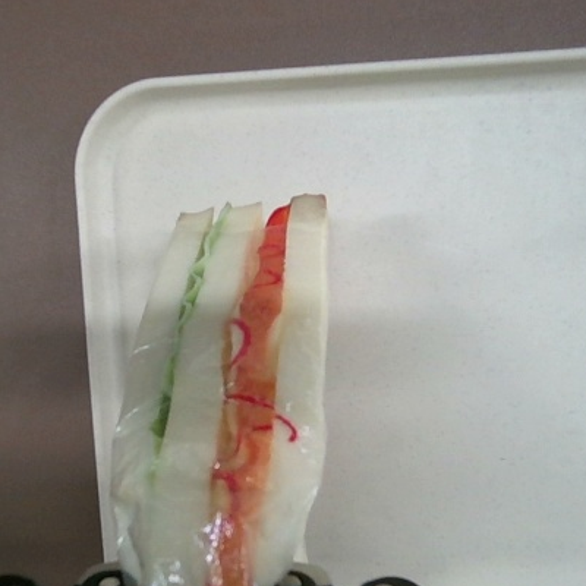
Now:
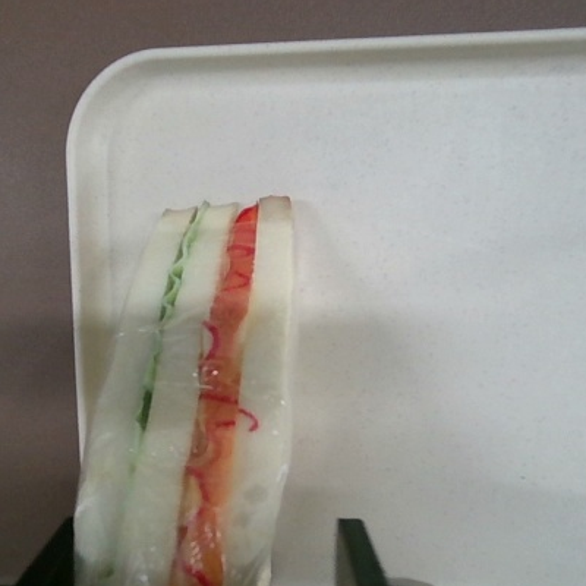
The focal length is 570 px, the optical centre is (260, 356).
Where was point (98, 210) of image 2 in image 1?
[106, 225]
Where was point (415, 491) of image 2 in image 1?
[404, 474]
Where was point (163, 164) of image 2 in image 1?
[164, 182]
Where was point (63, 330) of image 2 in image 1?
[76, 336]
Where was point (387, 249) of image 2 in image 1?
[371, 254]
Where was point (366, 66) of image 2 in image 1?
[347, 88]
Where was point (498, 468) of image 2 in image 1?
[479, 450]
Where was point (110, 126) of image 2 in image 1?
[114, 149]
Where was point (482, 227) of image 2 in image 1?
[457, 232]
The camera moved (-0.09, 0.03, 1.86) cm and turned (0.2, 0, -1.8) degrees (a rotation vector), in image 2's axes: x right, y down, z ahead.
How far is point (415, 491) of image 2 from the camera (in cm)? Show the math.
In image 1: (404, 474)
Lens distortion: small
Corrected for the turn = (404, 474) rotated by (-0.2, 0, 1.8) degrees = (400, 481)
Parallax in x = 400 − 415 = -15 px
Pixels from centre = 400 − 260 = 140 px
Depth = (focal length × move right − pixels from centre × move ahead) / parallax = (570 × (-0.09) − 140 × 1.86) / (-15) = (-51.3 − 260.4) / (-15) = -311.7 / (-15) = 20.8 cm
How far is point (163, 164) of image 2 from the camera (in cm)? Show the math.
In image 1: (164, 182)
Lens distortion: small
Corrected for the turn = (164, 182) rotated by (-0.2, 0, 1.8) degrees = (170, 181)
Parallax in y = 181 − 164 = 17 px
Pixels from centre = 181 − 356 = -175 px
Depth = (focal length × move down − pixels from centre × move ahead) / parallax = (570 × 0.03 − (-175) × 1.86) / 17 = (17.1 − (-325.5)) / 17 = 342.6 / 17 = 20.2 cm
